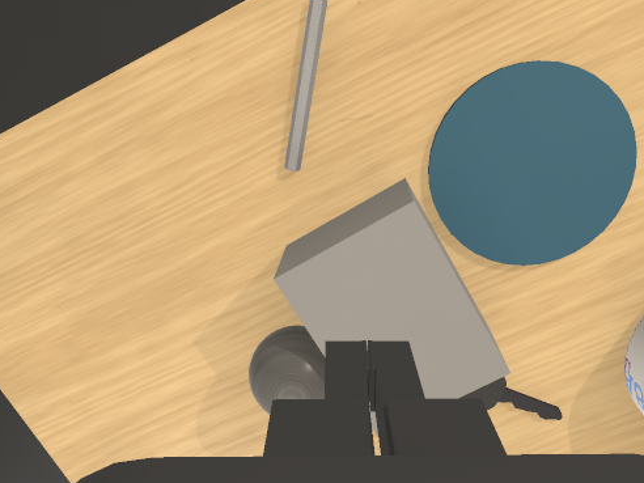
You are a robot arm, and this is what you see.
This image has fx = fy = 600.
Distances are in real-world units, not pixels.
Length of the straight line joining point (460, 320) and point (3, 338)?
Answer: 0.218 m
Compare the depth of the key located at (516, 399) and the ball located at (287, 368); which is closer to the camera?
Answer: The ball
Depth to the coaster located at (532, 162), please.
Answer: 0.250 m
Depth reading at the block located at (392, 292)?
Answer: 0.228 m
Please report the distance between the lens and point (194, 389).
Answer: 0.296 m
